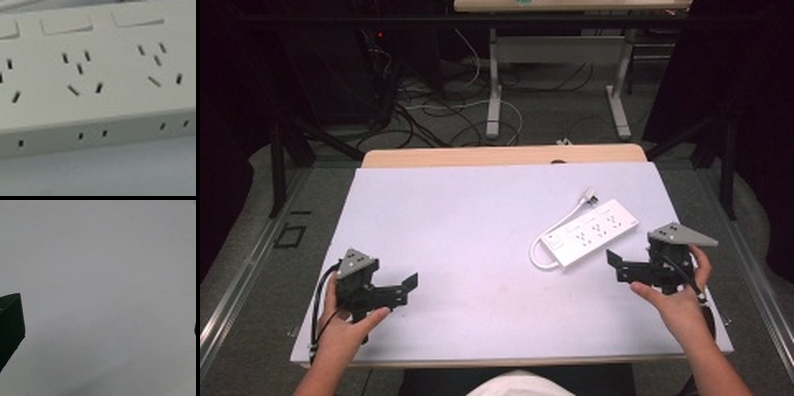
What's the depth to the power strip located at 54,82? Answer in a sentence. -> The distance between the lens and the power strip located at 54,82 is 231 mm.
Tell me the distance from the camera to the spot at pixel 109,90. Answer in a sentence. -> Along the camera's viewing axis, the spot at pixel 109,90 is 233 mm out.
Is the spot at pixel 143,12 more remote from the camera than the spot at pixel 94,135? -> yes
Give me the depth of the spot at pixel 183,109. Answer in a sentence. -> Seen from the camera, the spot at pixel 183,109 lies at a depth of 234 mm.
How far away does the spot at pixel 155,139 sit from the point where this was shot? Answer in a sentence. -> In this image, the depth of the spot at pixel 155,139 is roughly 246 mm.
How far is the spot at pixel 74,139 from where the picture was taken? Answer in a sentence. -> The distance from the camera to the spot at pixel 74,139 is 228 mm.
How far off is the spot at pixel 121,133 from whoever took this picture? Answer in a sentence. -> The image puts the spot at pixel 121,133 at a depth of 234 mm.
